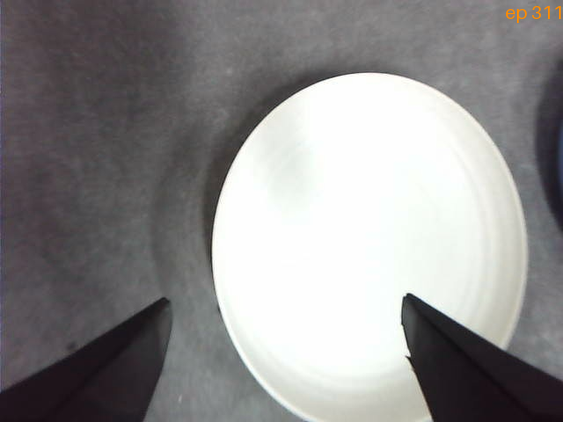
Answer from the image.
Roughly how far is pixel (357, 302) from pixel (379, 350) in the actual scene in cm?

3.2 centimetres

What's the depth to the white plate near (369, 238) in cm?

24.9 centimetres

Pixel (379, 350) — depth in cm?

24.5 centimetres

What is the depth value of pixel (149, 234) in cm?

21.3 centimetres

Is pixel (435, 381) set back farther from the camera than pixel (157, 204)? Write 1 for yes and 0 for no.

0

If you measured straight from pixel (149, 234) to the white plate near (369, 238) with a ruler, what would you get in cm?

13.0 centimetres

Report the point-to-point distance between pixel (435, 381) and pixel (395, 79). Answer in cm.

18.4 centimetres

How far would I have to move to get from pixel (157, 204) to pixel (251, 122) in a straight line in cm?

7.1 centimetres

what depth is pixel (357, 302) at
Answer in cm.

24.4 centimetres

